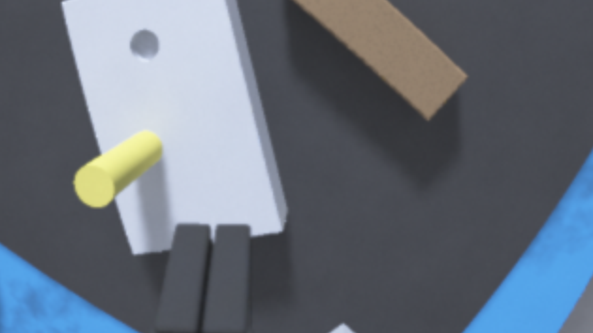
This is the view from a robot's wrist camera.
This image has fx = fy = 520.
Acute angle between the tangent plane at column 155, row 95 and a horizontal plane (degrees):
0
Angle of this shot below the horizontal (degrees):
73
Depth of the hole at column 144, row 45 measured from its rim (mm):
5
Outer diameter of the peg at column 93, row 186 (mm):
12
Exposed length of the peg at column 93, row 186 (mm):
42
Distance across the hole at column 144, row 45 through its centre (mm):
10
